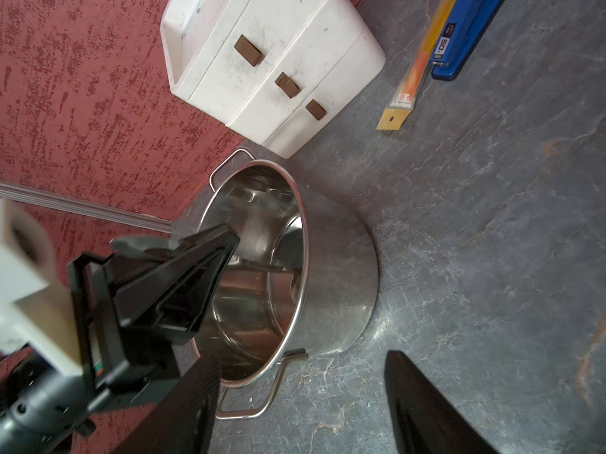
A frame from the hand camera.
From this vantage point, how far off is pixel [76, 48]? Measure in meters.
0.494 meters
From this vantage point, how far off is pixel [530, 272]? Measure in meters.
0.263 meters
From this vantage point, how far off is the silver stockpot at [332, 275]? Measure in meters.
0.276 meters
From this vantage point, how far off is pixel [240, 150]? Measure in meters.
0.723 meters
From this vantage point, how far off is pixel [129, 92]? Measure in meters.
0.585 meters
